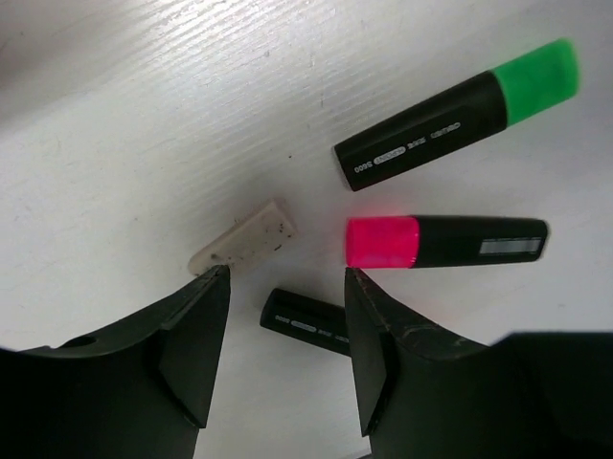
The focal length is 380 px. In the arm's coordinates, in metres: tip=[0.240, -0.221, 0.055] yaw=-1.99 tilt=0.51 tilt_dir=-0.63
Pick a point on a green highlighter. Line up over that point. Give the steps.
Green highlighter: at (503, 96)
Going straight down, the gripper lands at: (280, 241)
Error right in the picture ≈ 0.093 m
Error up in the picture ≈ 0.066 m
Picture right, in the arm's axes = (cos(yaw), sin(yaw)) = (cos(-1.99), sin(-1.99)) = (-0.407, -0.913)
Picture up, in the arm's axes = (-sin(yaw), cos(yaw)) = (0.913, -0.407)
Move = error right · picture right + error up · picture up = 0.093 · (-0.407, -0.913) + 0.066 · (0.913, -0.407) = (0.022, -0.112) m
Goal = tip + move = (0.240, -0.221) + (0.022, -0.112) = (0.262, -0.333) m
Distance to move = √(0.022² + (-0.112)²) = 0.114 m
Lined up to begin with (within 0.02 m)? 0.114 ≥ 0.02, so no
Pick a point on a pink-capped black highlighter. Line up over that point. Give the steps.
Pink-capped black highlighter: at (414, 241)
Going straight down, the gripper lands at: (280, 241)
Error right in the picture ≈ 0.064 m
Error up in the picture ≈ 0.000 m
Picture right, in the arm's axes = (cos(yaw), sin(yaw)) = (cos(-1.99), sin(-1.99)) = (-0.407, -0.913)
Picture up, in the arm's axes = (-sin(yaw), cos(yaw)) = (0.913, -0.407)
Move = error right · picture right + error up · picture up = 0.064 · (-0.407, -0.913) + 0.000 · (0.913, -0.407) = (-0.026, -0.058) m
Goal = tip + move = (0.240, -0.221) + (-0.026, -0.058) = (0.214, -0.279) m
Distance to move = √((-0.026)² + (-0.058)²) = 0.064 m
Lined up to begin with (within 0.02 m)? 0.064 ≥ 0.02, so no
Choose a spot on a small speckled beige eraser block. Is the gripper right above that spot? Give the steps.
Small speckled beige eraser block: at (269, 229)
Going straight down, the gripper lands at: (280, 241)
Error right in the picture ≈ -0.005 m
Error up in the picture ≈ 0.006 m
Picture right, in the arm's axes = (cos(yaw), sin(yaw)) = (cos(-1.99), sin(-1.99)) = (-0.407, -0.913)
Picture up, in the arm's axes = (-sin(yaw), cos(yaw)) = (0.913, -0.407)
Move = error right · picture right + error up · picture up = -0.005 · (-0.407, -0.913) + 0.006 · (0.913, -0.407) = (0.008, 0.002) m
Goal = tip + move = (0.240, -0.221) + (0.008, 0.002) = (0.248, -0.219) m
Distance to move = √(0.008² + 0.002²) = 0.008 m
Lined up (within 0.02 m)? 0.008 < 0.02, so yes
